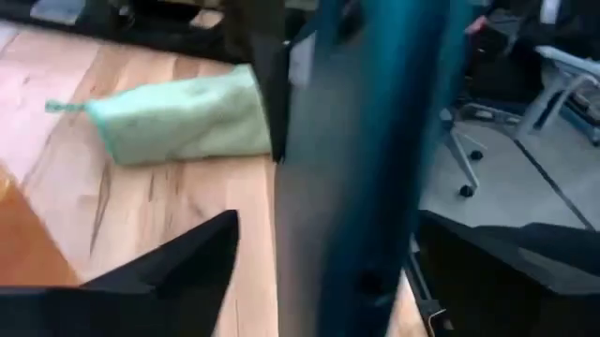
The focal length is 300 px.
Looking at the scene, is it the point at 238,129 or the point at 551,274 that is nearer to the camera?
the point at 551,274

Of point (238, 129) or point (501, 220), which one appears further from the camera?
point (501, 220)

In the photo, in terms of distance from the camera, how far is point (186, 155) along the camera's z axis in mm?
340

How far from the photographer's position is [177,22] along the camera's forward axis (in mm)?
521

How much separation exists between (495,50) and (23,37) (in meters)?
0.766

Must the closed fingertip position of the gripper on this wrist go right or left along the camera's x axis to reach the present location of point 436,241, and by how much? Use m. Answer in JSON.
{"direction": "right", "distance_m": 0.030}

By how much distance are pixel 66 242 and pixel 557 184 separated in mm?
2655

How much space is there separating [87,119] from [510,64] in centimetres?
149.8

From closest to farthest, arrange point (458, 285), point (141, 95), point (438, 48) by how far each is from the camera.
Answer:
point (438, 48)
point (458, 285)
point (141, 95)

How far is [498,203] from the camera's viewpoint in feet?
5.713

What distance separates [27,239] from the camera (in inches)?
5.45

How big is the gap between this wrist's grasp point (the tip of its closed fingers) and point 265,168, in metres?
0.279

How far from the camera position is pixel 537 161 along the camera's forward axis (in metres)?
2.211

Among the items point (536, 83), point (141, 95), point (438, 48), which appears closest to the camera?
point (438, 48)

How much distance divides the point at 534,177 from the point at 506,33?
1965mm

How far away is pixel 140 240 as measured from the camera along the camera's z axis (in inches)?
10.89

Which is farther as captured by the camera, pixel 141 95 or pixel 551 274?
pixel 141 95

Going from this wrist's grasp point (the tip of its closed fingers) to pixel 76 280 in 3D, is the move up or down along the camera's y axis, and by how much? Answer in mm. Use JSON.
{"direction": "down", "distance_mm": 52}

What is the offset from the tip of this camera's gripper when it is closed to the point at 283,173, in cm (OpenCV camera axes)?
(-1.9, -1.8, 3.6)

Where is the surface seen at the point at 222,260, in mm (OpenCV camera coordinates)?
(-23, 26, 88)

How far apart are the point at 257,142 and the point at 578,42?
137.2cm

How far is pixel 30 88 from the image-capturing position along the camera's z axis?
1.184ft

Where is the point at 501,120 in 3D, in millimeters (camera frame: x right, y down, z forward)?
(990, -255, 1502)

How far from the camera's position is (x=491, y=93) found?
4.475 feet

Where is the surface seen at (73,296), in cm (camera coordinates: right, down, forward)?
(-2.8, 1.5, 3.7)

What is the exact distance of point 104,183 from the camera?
0.998 feet

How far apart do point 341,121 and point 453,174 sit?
1.944 meters
